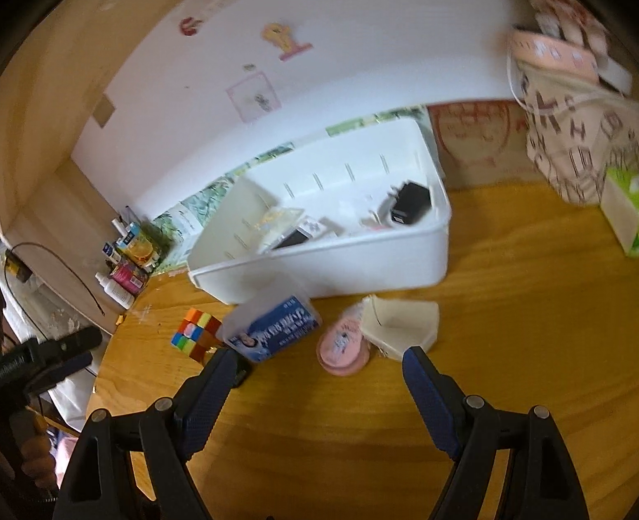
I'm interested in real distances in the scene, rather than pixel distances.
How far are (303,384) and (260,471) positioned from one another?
0.325ft

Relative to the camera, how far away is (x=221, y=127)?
1.211 feet

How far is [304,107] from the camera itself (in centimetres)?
33.3

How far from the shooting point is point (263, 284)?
0.270m

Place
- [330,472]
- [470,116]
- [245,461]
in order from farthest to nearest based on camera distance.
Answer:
[470,116] → [245,461] → [330,472]

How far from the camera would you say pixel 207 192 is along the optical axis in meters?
0.475

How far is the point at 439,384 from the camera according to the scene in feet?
0.253

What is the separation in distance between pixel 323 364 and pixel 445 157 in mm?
348

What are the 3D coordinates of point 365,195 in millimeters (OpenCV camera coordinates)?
(68, -95, 366)

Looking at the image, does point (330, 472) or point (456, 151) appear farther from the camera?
point (456, 151)

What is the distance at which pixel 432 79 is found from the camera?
260mm

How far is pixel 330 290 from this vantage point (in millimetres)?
260

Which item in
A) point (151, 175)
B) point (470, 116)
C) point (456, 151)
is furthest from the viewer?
point (151, 175)

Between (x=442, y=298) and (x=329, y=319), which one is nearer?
(x=442, y=298)

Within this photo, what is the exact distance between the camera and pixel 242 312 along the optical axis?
0.764ft

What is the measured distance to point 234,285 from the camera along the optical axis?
0.282 meters

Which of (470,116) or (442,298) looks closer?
(442,298)

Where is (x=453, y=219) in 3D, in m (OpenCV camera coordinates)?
(0.158, -0.051, 0.273)

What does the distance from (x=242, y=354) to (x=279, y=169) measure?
310 mm

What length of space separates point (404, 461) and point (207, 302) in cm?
34.7

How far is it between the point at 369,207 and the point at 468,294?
0.177 meters

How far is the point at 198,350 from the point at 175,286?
0.284 m

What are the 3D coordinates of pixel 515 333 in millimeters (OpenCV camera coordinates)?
(165, 58, 162)
